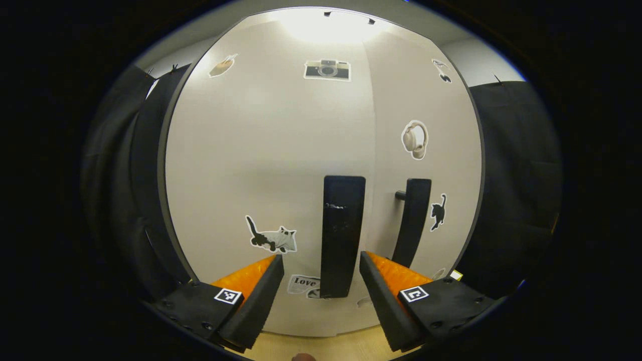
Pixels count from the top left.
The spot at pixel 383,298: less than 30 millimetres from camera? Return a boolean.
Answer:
false
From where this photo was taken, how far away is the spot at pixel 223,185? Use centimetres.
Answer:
14.8 centimetres
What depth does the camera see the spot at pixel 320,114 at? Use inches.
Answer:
5.8 inches
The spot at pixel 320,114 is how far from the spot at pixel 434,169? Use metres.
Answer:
0.156 metres
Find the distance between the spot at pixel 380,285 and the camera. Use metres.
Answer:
0.082 metres
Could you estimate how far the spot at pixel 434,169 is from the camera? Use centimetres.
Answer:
16.4 centimetres
